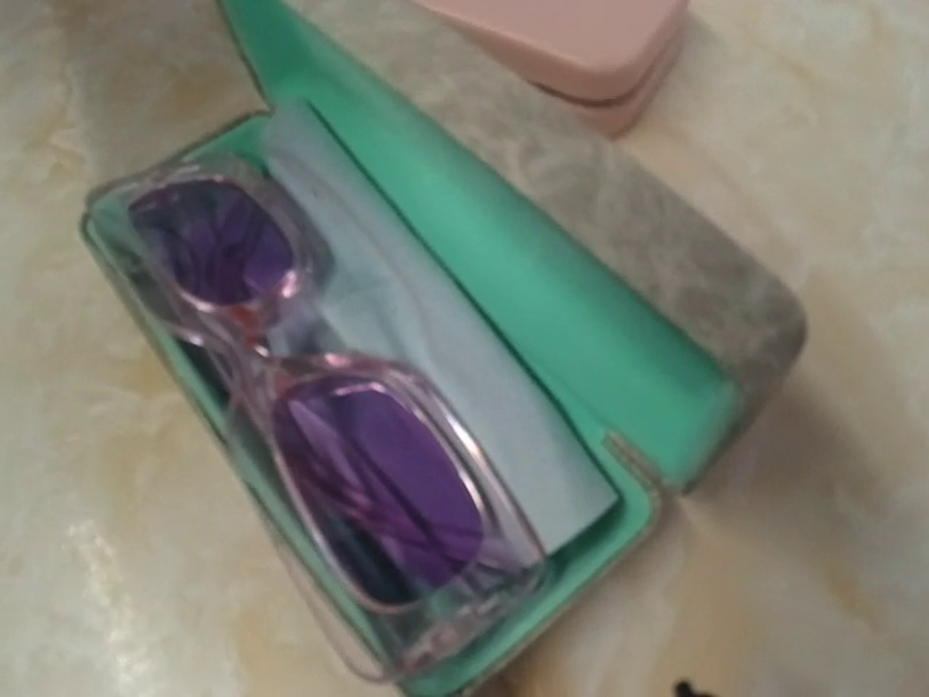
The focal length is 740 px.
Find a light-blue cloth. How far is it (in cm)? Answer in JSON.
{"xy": [388, 301], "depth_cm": 16.9}
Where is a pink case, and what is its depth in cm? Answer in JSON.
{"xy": [601, 54], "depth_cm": 19.6}
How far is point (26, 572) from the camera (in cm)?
16.0
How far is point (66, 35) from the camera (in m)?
0.261
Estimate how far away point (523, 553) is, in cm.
14.2
